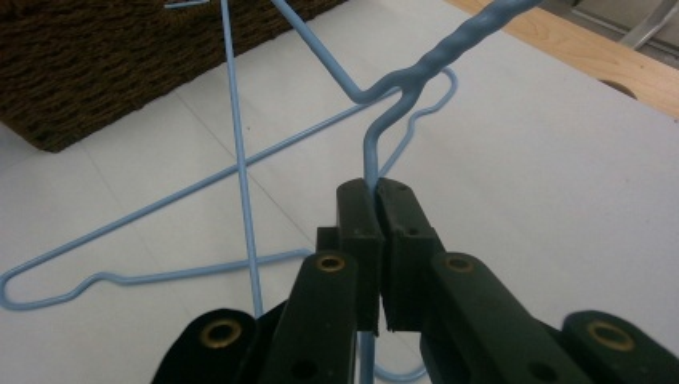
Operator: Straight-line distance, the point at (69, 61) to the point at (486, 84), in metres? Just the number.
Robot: 0.347
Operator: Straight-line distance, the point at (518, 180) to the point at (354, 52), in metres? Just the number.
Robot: 0.199
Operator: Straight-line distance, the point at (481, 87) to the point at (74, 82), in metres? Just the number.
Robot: 0.344
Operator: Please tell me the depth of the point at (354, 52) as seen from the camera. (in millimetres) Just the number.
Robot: 353
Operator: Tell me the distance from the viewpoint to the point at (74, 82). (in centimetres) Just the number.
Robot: 27.3
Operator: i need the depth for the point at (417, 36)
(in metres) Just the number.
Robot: 0.363
